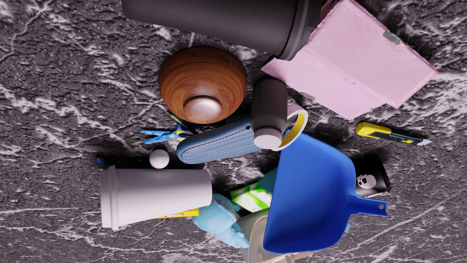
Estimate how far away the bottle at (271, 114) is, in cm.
54.4
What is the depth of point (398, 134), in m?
0.679
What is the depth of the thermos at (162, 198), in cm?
71.2
